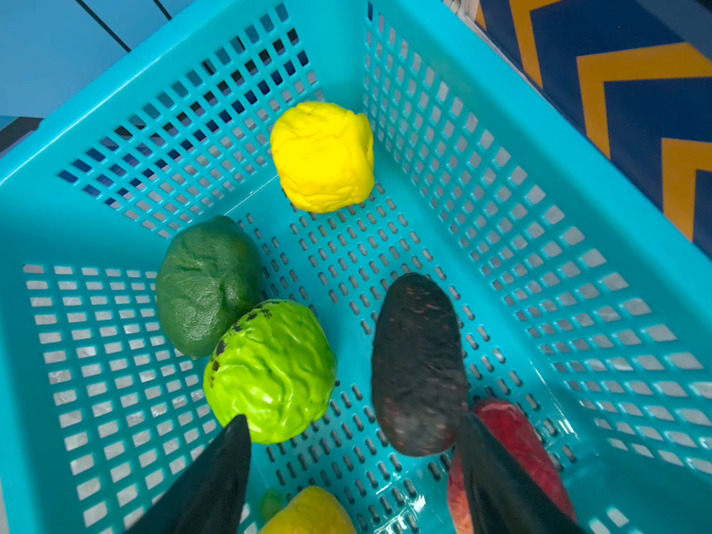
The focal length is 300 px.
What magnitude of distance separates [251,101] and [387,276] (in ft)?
0.48

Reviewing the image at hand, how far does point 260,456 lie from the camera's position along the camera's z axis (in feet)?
0.68

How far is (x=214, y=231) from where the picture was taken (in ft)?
0.62

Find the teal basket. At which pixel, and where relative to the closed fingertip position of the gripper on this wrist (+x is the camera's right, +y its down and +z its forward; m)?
[538,230], offset (0.084, -0.065, 0.043)

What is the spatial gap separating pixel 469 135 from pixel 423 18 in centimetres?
5.0

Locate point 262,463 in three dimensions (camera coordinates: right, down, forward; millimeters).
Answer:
(-64, 125, 206)

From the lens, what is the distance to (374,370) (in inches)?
6.49

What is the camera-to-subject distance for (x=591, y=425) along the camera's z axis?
171 millimetres

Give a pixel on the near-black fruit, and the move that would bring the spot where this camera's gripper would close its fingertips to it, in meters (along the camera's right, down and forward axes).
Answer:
(418, 365), offset (0.031, -0.004, 0.054)

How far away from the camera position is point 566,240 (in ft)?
0.41

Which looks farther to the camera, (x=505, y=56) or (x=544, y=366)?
(x=505, y=56)

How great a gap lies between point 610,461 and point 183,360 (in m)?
0.27

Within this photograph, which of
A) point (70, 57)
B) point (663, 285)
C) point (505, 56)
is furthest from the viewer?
point (505, 56)

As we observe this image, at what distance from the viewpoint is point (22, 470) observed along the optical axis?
12.4 centimetres

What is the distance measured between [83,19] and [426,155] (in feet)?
0.78

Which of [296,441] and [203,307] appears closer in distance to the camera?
[203,307]

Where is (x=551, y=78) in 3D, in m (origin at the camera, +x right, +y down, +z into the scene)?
(0.168, -0.151, 0.255)

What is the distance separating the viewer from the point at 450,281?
20.7cm

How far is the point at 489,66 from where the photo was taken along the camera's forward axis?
119mm
